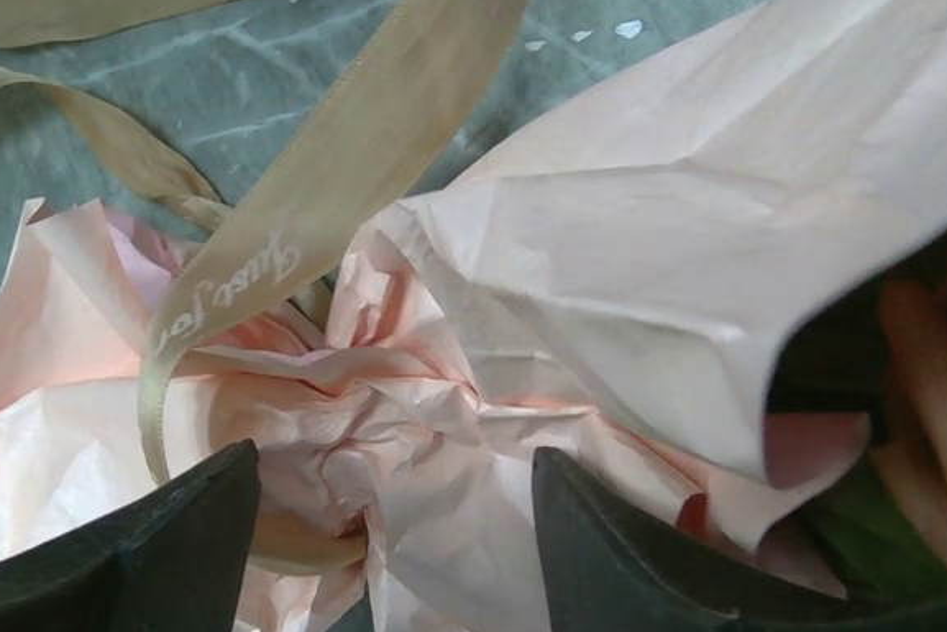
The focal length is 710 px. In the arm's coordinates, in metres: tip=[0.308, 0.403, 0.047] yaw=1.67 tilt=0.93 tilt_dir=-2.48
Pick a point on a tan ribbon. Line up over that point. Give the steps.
Tan ribbon: at (399, 102)
Spot straight below the gripper: (393, 459)
Gap right in the picture ~ 0.000 m
Gap up in the picture ~ 0.073 m
Picture right, in the arm's axes = (cos(yaw), sin(yaw)) = (cos(1.67), sin(1.67)) = (-0.099, 0.995)
Picture up, in the arm's axes = (-sin(yaw), cos(yaw)) = (-0.995, -0.099)
Move = gap right * picture right + gap up * picture up = 0.000 * (-0.099, 0.995) + 0.073 * (-0.995, -0.099) = (-0.073, -0.007) m
New position = tip + move = (0.308, 0.403) + (-0.073, -0.007) = (0.235, 0.396) m
Distance to move = sqrt((-0.073)**2 + (-0.007)**2) = 0.073 m
Lined up to begin with (within 0.02 m)? 0.073 >= 0.02, so no
